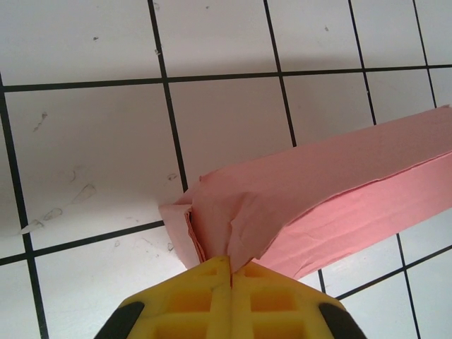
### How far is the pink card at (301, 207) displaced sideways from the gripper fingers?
2.0 centimetres to the right

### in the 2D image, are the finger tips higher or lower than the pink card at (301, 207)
lower

